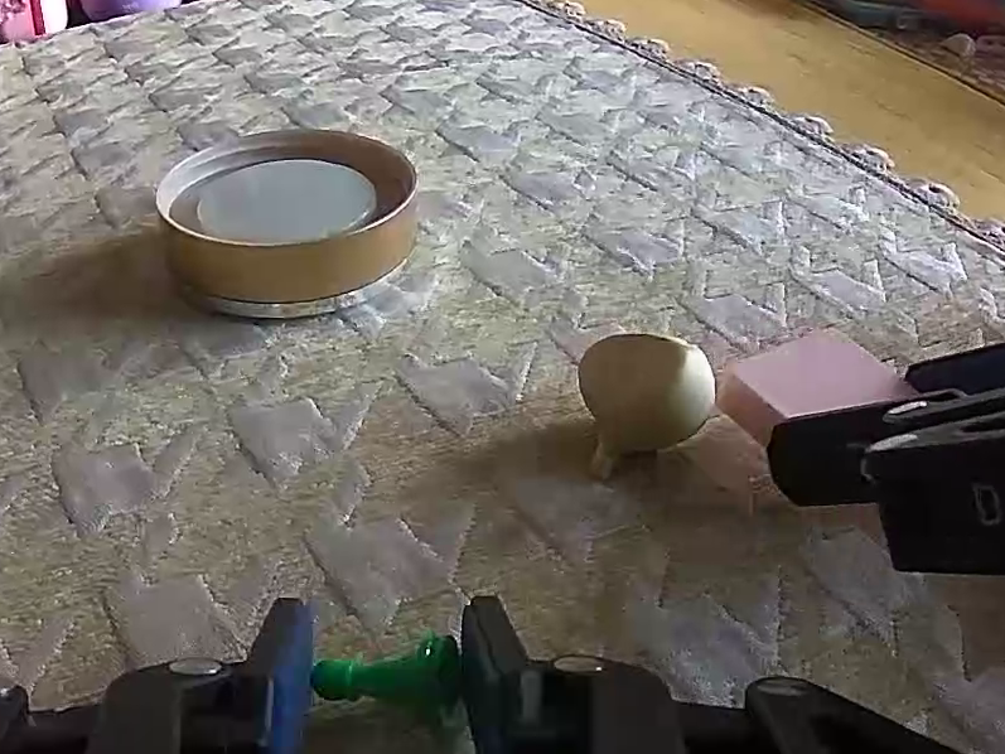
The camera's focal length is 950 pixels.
Question: Does the ball measure less than 1.3cm in width? Return a boolean.
Answer: False

Question: Taking the round gold tin near [289, 238] as the fixed target, in which direction, right or left, must the ball travel within the frame?
Answer: Left.

Question: Relative to the round gold tin near [289, 238], is the ball up or down in the image?
Answer: Down.

